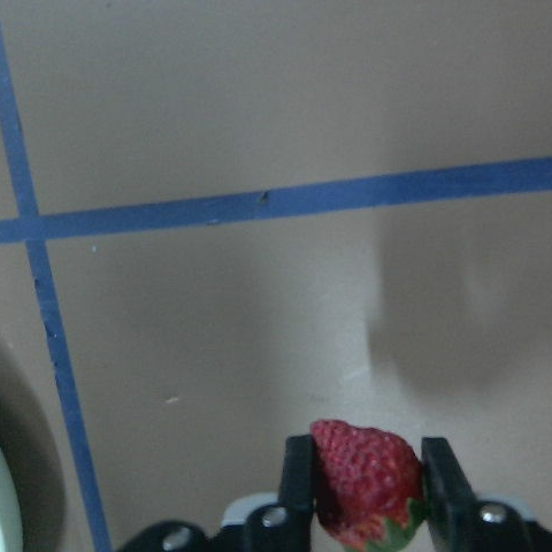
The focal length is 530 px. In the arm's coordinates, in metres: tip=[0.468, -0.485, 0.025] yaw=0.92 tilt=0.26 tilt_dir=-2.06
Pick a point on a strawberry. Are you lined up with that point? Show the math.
Strawberry: pixel (362, 484)
Going straight down, the gripper lands at: (367, 469)
Gap right in the image ~ 0.004 m
Gap up in the image ~ 0.009 m, ignoring height (the point only appears below the landing spot because of the viewpoint)
Image right, in the arm's axes = (cos(yaw), sin(yaw)) = (cos(0.92), sin(0.92)) = (0.606, 0.796)
Image up, in the arm's axes = (-sin(yaw), cos(yaw)) = (-0.796, 0.606)
Move = gap right * image right + gap up * image up = 0.004 * (0.606, 0.796) + 0.009 * (-0.796, 0.606) = (-0.005, 0.009) m
New position = tip + move = (0.468, -0.485) + (-0.005, 0.009) = (0.463, -0.476) m
Distance to move = sqrt((-0.005)**2 + 0.009**2) = 0.010 m
Lined up (within 0.02 m)? 0.010 < 0.02, so yes
